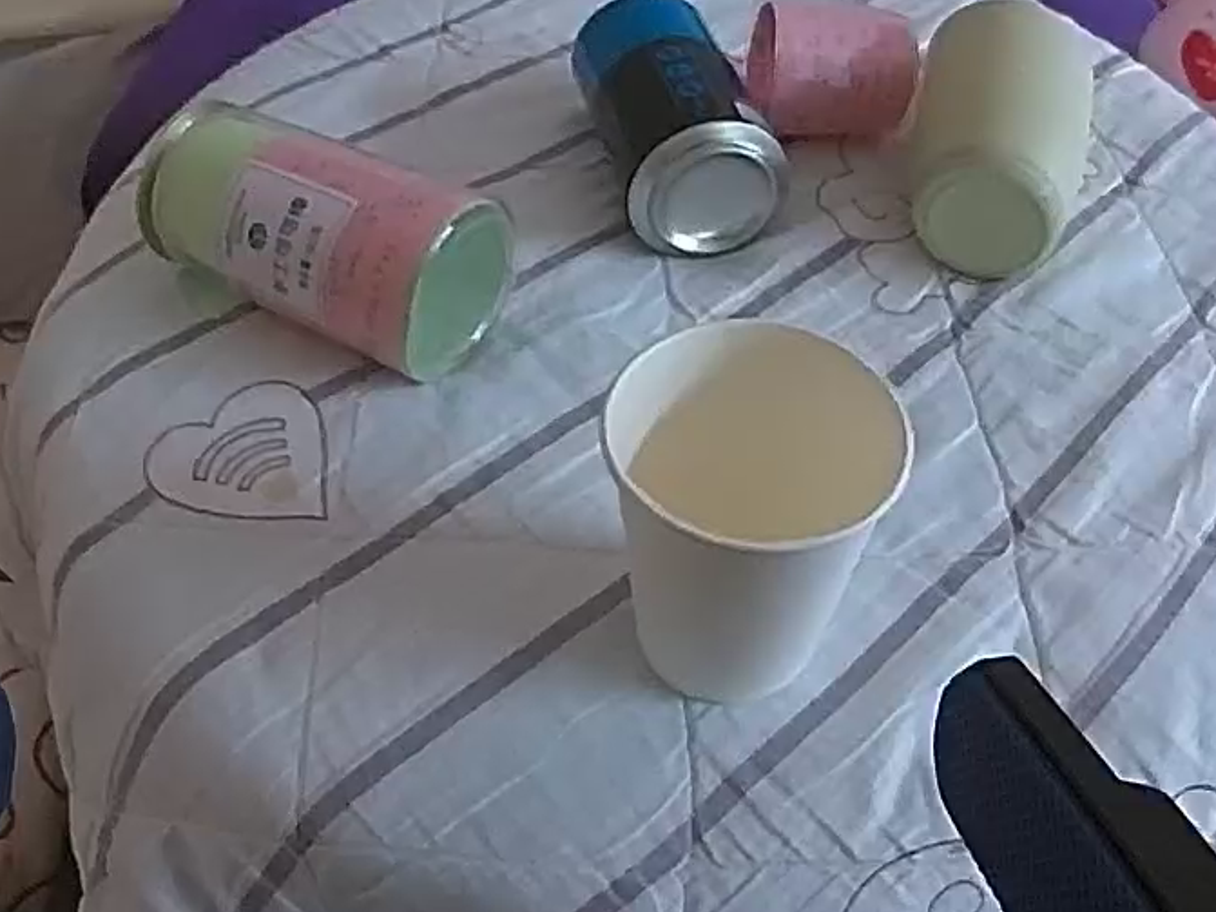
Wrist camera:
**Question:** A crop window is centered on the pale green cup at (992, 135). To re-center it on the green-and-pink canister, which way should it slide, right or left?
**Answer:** Left

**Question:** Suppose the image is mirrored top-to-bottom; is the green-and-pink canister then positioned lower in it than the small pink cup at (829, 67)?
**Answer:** No

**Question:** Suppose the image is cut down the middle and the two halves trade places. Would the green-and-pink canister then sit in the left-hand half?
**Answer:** No

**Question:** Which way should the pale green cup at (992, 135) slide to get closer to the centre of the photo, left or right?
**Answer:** Left

